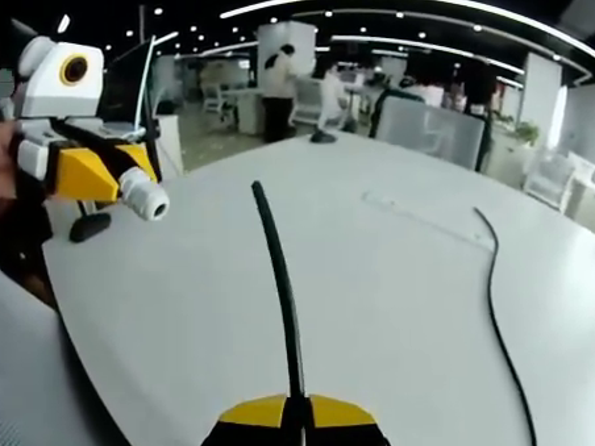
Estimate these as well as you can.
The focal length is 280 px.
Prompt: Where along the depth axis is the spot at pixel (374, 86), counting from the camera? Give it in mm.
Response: 4027 millimetres

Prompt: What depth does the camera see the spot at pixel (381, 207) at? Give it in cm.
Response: 55.6 centimetres

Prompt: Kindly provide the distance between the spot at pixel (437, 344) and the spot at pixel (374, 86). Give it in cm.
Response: 458.2 centimetres

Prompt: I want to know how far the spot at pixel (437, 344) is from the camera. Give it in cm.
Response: 26.7 centimetres

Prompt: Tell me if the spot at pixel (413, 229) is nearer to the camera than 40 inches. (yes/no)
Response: yes

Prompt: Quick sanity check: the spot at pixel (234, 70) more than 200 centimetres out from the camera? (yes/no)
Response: yes

